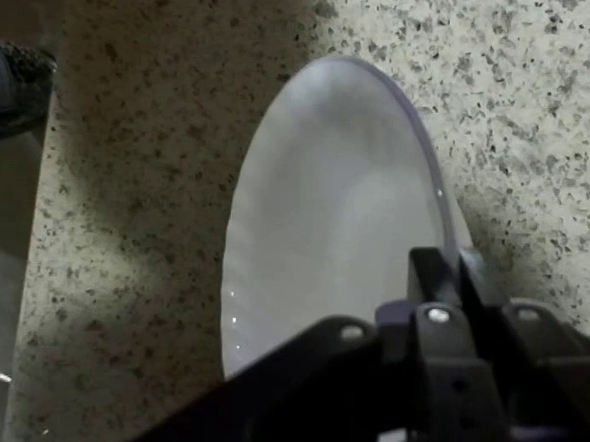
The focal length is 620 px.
[request] I need to know: is pixel <125, 187> nearer the camera than the bowl at <327, 194> is? (yes/no)
[reply] No.
[request] I need to know: is pixel <578, 33> nearer the camera than pixel <163, 142> is? (yes/no)
[reply] Yes.
[request] I need to know: is pixel <180, 73> nearer the camera than pixel <538, 435> is? (yes/no)
[reply] No.
[request] I need to know: is pixel <283, 291> nearer the camera than pixel <394, 24> is? (yes/no)
[reply] Yes.
